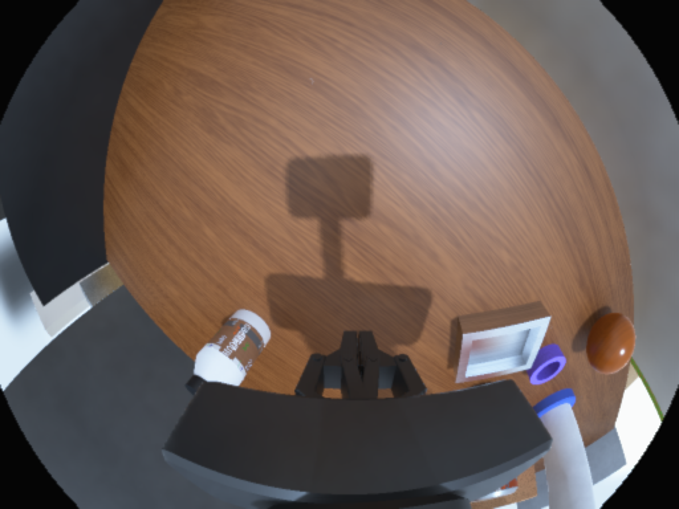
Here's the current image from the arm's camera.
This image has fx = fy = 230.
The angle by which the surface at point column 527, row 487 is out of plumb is 0 degrees.
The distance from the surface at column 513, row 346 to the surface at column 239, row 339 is 25.6 cm.
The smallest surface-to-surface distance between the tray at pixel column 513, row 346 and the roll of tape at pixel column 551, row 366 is 1.7 cm.
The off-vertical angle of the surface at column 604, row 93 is 0 degrees.
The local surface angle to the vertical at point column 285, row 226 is 90 degrees.
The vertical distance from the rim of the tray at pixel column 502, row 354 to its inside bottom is 1.4 cm.
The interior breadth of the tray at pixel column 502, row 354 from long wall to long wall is 5.1 cm.
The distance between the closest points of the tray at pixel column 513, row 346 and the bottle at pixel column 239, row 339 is 18.3 cm.
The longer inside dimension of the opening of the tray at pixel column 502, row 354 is 6.4 cm.
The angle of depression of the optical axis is 62 degrees.
